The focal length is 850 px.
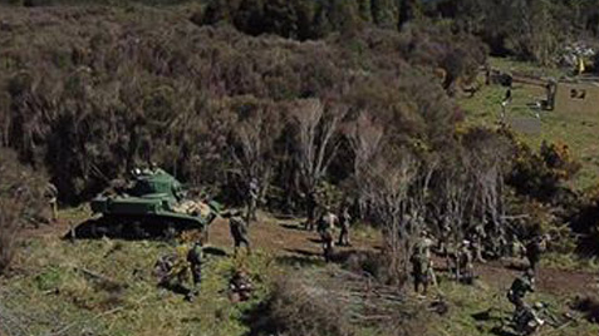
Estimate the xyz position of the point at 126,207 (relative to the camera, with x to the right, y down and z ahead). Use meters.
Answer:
(-4.12, 0.94, 20.30)

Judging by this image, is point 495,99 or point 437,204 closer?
point 437,204

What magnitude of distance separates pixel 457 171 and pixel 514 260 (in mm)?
2904

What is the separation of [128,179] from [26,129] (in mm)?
5014

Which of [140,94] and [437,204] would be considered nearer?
[437,204]

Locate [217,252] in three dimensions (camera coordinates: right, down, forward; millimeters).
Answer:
(-1915, 1992, 19922)

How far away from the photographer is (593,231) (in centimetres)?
2306

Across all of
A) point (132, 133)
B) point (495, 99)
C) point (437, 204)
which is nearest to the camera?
point (437, 204)

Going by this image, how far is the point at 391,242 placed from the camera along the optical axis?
61.7 ft

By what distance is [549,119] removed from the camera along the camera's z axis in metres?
41.1

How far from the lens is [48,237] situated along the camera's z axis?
20.6 meters

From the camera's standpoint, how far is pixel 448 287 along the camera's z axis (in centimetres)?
1865

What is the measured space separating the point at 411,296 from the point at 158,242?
6454mm

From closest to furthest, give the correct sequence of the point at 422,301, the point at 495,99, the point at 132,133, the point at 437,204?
1. the point at 422,301
2. the point at 437,204
3. the point at 132,133
4. the point at 495,99

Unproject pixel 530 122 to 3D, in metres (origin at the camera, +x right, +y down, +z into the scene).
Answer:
(10.59, -2.10, 38.48)

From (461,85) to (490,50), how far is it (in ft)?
92.8

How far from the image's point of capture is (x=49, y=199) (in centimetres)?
2267

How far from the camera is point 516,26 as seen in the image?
246 feet

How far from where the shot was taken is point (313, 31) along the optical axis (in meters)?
52.9

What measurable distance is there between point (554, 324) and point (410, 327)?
132 inches

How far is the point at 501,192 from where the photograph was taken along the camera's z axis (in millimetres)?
23077

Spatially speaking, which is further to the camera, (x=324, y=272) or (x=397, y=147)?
(x=397, y=147)

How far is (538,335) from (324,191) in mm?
9599
